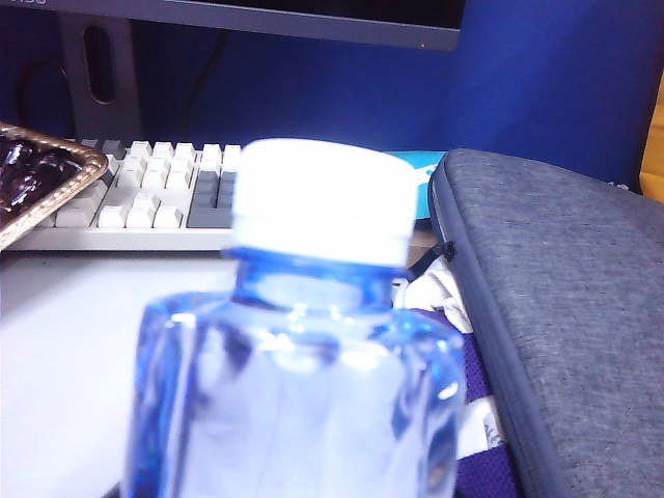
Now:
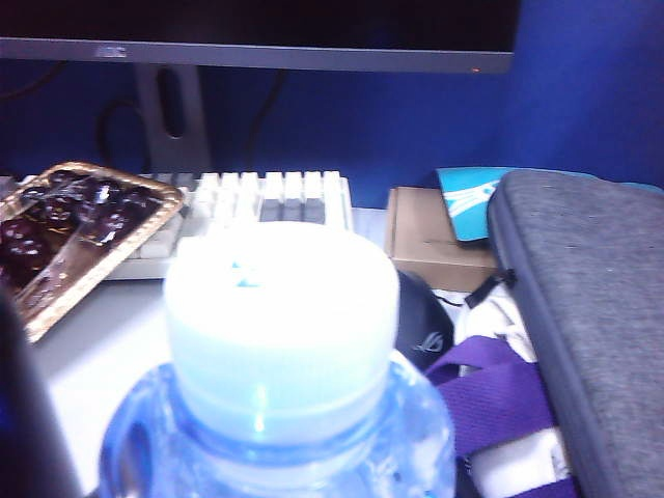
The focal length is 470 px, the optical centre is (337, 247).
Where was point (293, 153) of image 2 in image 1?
[233, 125]
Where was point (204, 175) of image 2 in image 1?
[135, 144]
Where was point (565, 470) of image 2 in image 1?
[498, 438]
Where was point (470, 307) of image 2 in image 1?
[409, 281]
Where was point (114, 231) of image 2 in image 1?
[25, 194]
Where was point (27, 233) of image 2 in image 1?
out of view
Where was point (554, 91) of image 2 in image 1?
[497, 79]
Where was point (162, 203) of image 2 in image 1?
[83, 168]
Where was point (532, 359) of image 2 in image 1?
[468, 330]
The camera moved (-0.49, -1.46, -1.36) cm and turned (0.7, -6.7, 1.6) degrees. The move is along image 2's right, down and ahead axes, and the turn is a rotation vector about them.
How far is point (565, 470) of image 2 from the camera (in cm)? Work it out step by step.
Match in image 1: (498, 438)
Lens distortion: small
Without the rotation = (498, 438) rotated by (-0.7, 6.7, -1.6) degrees = (569, 449)
Shift in y = 449 - 470 = -21 px
Pixels from centre = 449 - 247 = 202 px
Depth = (focal length × move down - pixels from centre × move ahead) / shift = (470 × (-1.46) - 202 × (-1.36)) / (-21) = (-686.2 - (-274.72)) / (-21) = -411.48 / (-21) = 19.6 cm
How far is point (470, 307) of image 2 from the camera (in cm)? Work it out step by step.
Match in image 1: (409, 281)
Lens distortion: small
Without the rotation = (409, 281) rotated by (-0.7, 6.7, -1.6) degrees = (468, 285)
Shift in y = 285 - 307 = -22 px
Pixels from centre = 285 - 247 = 38 px
Depth = (focal length × move down - pixels from centre × move ahead) / shift = (470 × (-1.46) - 38 × (-1.36)) / (-22) = (-686.2 - (-51.68)) / (-22) = -634.52 / (-22) = 28.8 cm
